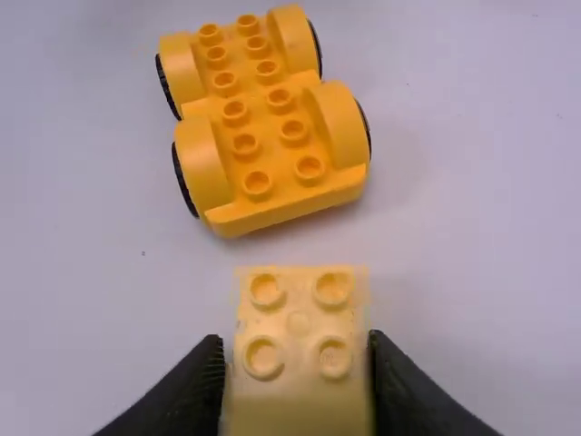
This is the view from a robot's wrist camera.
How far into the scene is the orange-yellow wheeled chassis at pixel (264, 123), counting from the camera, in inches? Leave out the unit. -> 4.7
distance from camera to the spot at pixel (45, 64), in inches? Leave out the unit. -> 7.3
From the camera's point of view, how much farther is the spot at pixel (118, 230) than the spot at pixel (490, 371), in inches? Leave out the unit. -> 1.3
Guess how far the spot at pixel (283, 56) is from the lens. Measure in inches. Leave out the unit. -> 5.3
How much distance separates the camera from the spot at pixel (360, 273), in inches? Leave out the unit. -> 4.5
